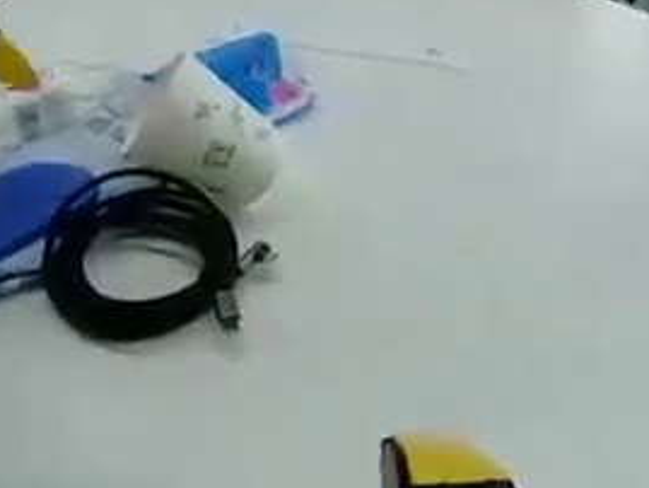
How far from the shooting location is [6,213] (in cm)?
28.0

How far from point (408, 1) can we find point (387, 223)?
1.630 feet

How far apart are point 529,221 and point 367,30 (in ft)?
1.126

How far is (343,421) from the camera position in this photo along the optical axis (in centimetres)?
22.4

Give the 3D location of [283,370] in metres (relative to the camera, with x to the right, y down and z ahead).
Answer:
(-0.018, 0.060, 0.240)

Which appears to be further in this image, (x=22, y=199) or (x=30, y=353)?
(x=22, y=199)

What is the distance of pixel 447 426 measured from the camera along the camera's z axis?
0.227 metres

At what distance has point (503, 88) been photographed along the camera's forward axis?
0.494 m

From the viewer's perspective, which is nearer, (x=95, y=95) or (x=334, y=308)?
(x=334, y=308)

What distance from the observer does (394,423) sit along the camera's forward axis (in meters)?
0.226

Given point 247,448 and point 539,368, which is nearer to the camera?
point 247,448

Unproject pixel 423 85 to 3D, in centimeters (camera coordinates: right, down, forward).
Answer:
(10.3, -14.8, 47.7)

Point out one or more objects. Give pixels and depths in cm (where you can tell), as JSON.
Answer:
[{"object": "worktop", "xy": [534, 216], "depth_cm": 34.7}, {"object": "blue packet", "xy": [252, 71], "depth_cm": 40.8}, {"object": "cable", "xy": [148, 257]}, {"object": "bottle", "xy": [32, 112]}, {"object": "cup", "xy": [208, 141], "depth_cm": 27.4}]

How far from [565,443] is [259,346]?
6.59 inches

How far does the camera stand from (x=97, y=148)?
1.095 ft

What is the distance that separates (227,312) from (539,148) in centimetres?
31.5

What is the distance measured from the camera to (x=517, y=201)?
0.357m

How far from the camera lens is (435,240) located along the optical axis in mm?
317
